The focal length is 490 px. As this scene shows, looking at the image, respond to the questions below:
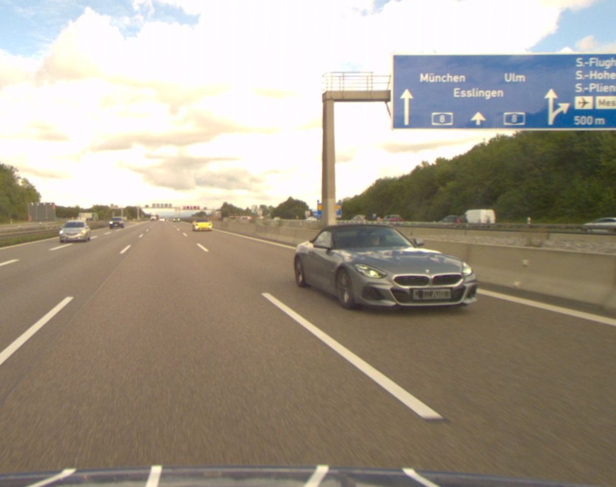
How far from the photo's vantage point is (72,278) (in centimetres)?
1227

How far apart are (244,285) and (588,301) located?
597cm

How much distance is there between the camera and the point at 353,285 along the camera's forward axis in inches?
418

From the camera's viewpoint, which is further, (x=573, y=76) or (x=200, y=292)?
(x=573, y=76)

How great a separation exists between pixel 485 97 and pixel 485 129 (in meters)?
1.61

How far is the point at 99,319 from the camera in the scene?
7473 millimetres

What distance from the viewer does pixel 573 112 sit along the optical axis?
30648mm

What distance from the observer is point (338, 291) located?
1107cm

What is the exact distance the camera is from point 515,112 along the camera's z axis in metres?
29.8

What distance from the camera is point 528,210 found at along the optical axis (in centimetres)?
8140

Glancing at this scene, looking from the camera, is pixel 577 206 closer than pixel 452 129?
No

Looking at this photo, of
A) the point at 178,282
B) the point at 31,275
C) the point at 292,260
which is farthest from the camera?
the point at 31,275

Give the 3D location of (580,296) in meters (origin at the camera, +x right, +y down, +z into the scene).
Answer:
(3.97, 0.80, 9.50)

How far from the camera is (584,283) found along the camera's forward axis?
9473 mm

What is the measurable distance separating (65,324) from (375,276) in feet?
20.4

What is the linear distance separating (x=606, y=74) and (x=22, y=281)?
30953 mm

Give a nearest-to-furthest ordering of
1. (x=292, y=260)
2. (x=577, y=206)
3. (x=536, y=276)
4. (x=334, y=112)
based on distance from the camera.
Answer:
(x=536, y=276), (x=292, y=260), (x=334, y=112), (x=577, y=206)

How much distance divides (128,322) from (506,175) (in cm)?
9047

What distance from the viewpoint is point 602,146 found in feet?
228

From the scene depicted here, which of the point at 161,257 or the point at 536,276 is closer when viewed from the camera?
the point at 536,276

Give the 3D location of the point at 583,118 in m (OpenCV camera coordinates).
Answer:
(13.30, -6.60, 30.87)

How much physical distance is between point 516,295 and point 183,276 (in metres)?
7.26

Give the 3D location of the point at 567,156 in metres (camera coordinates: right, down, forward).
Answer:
(32.56, -12.05, 80.31)
